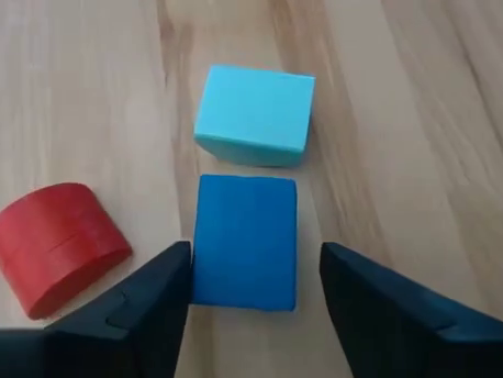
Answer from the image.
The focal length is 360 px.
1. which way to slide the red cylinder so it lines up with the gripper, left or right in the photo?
right
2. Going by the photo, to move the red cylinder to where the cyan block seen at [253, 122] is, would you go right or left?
right
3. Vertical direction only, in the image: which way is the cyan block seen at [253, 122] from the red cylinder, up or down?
up
